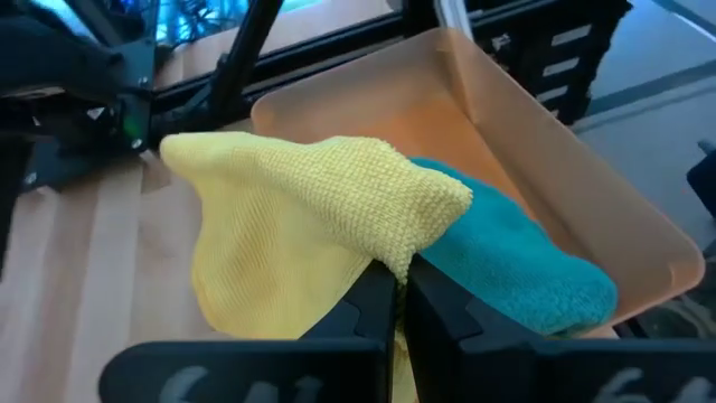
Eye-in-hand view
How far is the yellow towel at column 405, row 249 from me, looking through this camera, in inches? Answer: The yellow towel at column 405, row 249 sits about 3.8 inches away.
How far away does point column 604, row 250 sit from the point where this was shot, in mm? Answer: About 230 millimetres from the camera.
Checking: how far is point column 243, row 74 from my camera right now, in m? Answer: Maybe 0.340 metres.
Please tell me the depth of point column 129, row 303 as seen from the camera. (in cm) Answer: It's roughly 28.9 centimetres from the lens.
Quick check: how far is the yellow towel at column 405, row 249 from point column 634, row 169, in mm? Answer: Just about 1442 millimetres.
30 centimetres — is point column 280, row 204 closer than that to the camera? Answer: yep
